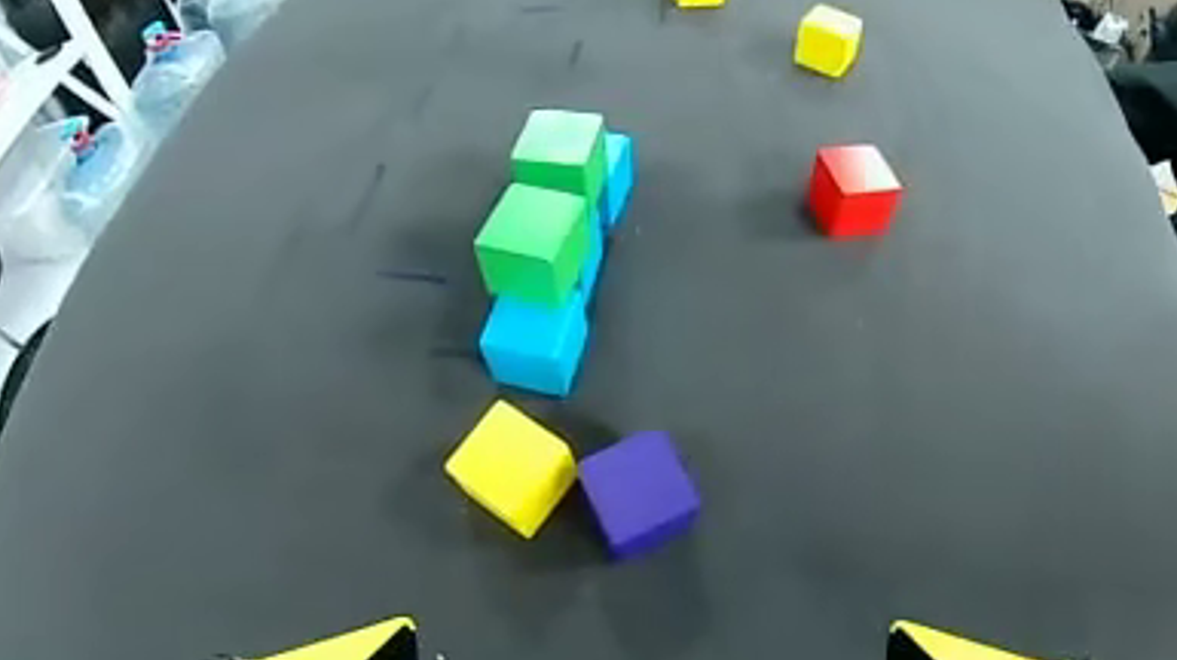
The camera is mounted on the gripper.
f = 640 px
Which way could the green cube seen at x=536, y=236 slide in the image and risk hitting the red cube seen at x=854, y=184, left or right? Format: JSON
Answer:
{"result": "right"}
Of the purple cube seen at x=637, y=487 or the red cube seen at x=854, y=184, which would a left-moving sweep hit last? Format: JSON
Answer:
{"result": "the purple cube"}
